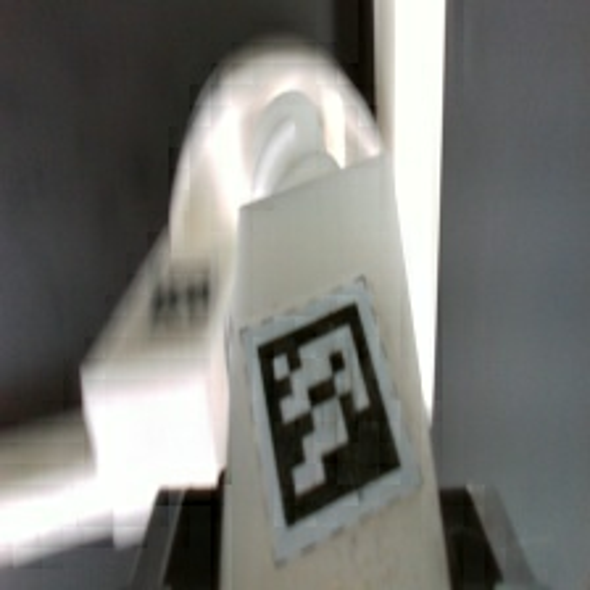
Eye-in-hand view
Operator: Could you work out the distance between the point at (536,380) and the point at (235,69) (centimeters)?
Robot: Best guess: 21.8 cm.
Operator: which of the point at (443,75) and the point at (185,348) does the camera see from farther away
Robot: The point at (443,75) is deeper.
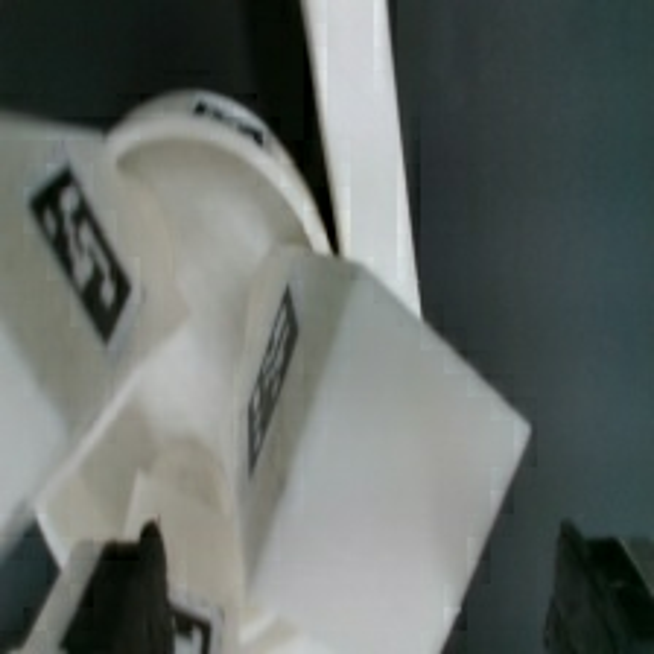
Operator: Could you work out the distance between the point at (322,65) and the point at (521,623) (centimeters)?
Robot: Best guess: 17.5 cm.
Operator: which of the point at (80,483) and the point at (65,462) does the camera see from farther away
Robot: The point at (80,483) is deeper.
